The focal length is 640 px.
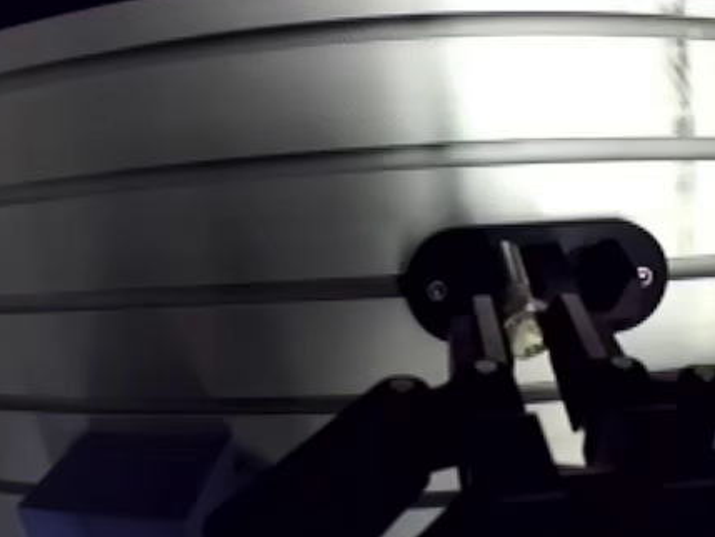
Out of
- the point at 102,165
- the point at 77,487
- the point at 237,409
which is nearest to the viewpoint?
the point at 77,487

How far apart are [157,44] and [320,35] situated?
0.07 metres

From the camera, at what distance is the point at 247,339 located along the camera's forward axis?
26.3cm

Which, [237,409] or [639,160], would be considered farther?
[237,409]

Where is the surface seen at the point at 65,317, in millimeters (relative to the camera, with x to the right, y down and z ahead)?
(-132, 22, 267)

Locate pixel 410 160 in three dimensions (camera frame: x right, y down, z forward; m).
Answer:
(0.020, -0.042, 0.246)

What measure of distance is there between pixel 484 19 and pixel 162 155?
138mm

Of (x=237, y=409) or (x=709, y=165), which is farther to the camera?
(x=237, y=409)

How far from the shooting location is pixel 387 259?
25.0cm

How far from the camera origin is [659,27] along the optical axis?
22.4 centimetres

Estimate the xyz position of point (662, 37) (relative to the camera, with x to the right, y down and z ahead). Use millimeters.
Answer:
(120, -92, 221)

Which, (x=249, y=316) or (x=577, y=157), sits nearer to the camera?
(x=577, y=157)

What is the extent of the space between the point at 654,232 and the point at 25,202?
10.60 inches

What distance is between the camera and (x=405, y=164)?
0.24m

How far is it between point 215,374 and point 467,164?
13.6 centimetres

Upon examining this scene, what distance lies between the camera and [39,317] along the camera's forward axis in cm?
26.8

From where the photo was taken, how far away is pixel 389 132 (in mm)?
239

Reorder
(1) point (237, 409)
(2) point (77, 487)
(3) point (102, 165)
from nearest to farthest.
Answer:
(2) point (77, 487) → (3) point (102, 165) → (1) point (237, 409)

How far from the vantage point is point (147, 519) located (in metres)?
0.21

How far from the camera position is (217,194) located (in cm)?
25.0

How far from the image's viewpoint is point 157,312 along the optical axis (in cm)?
26.3

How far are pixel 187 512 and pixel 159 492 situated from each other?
2.0 cm

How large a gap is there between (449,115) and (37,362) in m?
0.22
